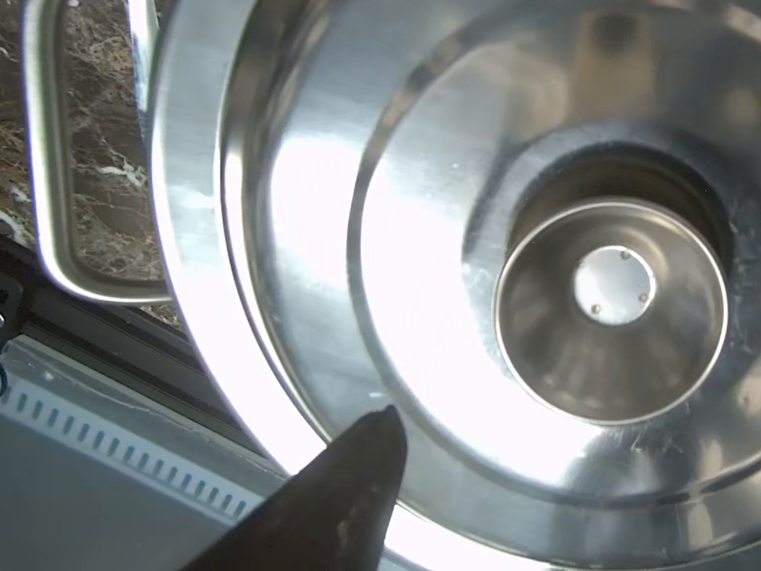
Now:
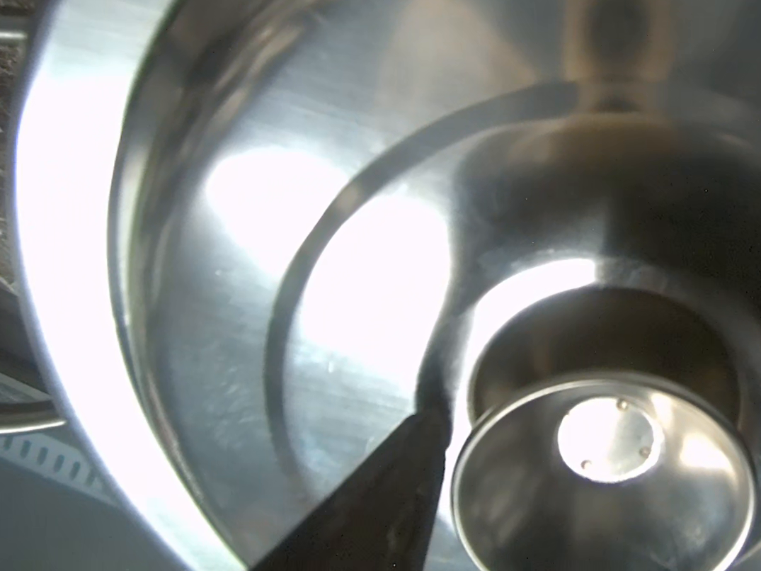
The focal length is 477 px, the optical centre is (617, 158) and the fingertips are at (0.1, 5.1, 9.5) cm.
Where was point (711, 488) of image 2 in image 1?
[692, 304]
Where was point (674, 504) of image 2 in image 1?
[665, 327]
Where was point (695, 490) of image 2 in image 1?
[681, 310]
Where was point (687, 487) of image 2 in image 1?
[675, 309]
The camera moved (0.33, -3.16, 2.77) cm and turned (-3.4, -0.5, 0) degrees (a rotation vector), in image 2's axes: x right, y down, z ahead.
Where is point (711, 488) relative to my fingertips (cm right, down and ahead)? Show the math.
Match in image 1: (692, 304)
Lens distortion: small
Corrected for the turn = (692, 304) rotated by (3.4, 0.5, 0) degrees = (695, 274)
Shift in y = 274 - 488 = -214 px
Pixels from centre = 274 - 158 = 116 px
Depth = (focal length × move down - pixels from centre × move ahead) / shift = (477 × (-3.16) - 116 × 2.77) / (-214) = (-1507.32 - 321.32) / (-214) = -1828.64 / (-214) = 8.5 cm
Right of the camera ≈ 1.7 cm
Down from the camera ≈ 5.5 cm
Offset = (right, down, depth) - fingertips = (1.7, 5.5, 8.5) - (0.1, 5.1, 9.5) = (1.6, 0.4, -1.0) cm
Is that point where the fingertips would close? yes
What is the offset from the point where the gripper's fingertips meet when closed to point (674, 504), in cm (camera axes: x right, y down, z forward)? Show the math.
Match in image 1: (665, 327)
Lens distortion: small
Corrected for the turn = (665, 327) rotated by (3.4, 0.5, 0) degrees = (668, 296)
Shift in y = 296 - 504 = -208 px
Pixels from centre = 296 - 158 = 138 px
Depth = (focal length × move down - pixels from centre × move ahead) / shift = (477 × (-3.16) - 138 × 2.77) / (-208) = (-1507.32 - 382.26) / (-208) = -1889.58 / (-208) = 9.1 cm
Right of the camera ≈ 1.1 cm
Down from the camera ≈ 6.2 cm
Offset = (right, down, depth) - fingertips = (1.1, 6.2, 9.1) - (0.1, 5.1, 9.5) = (1.0, 1.1, -0.4) cm
Is that point where the fingertips would close? yes
